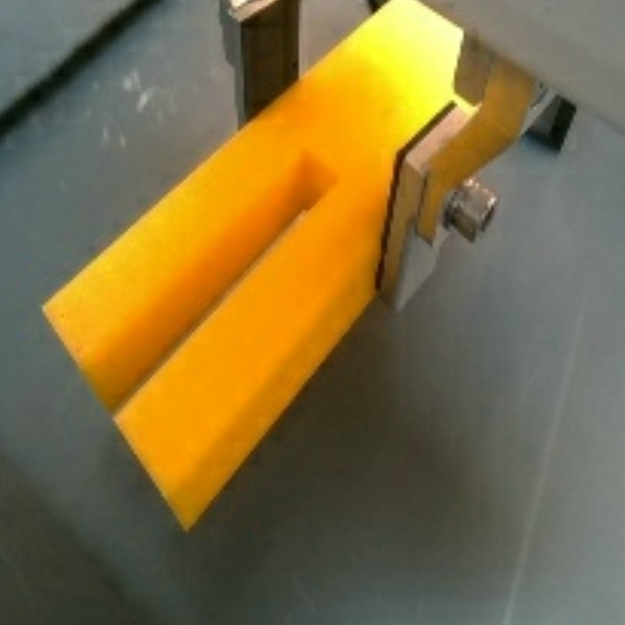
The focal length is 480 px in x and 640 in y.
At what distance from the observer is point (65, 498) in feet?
0.47

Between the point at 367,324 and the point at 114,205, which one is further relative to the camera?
the point at 114,205

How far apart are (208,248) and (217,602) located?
73 mm

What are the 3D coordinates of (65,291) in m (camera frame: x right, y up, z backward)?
(-0.059, 0.004, -0.112)

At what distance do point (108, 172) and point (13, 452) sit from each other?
10.1 centimetres

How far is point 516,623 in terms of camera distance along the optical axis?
0.13 meters

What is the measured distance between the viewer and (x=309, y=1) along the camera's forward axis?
0.28 meters

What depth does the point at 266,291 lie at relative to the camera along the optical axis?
0.11 meters

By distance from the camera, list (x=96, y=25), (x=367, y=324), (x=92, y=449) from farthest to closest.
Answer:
1. (x=96, y=25)
2. (x=367, y=324)
3. (x=92, y=449)

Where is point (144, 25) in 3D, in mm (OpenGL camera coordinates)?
(-96, 123, -265)

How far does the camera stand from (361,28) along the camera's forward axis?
15.9cm

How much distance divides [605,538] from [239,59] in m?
0.15

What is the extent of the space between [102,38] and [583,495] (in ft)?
0.89

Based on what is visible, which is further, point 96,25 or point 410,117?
point 96,25

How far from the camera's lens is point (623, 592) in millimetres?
135

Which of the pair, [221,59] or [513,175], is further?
[221,59]

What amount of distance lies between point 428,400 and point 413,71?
0.08 m

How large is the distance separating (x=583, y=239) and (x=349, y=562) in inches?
5.39

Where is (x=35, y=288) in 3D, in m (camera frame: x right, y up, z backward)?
(-0.107, 0.007, -0.181)

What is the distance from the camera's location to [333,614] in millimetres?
131

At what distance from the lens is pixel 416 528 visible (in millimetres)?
142

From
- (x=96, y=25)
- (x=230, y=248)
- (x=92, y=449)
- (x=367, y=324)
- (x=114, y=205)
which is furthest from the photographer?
(x=96, y=25)

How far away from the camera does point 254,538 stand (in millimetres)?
140
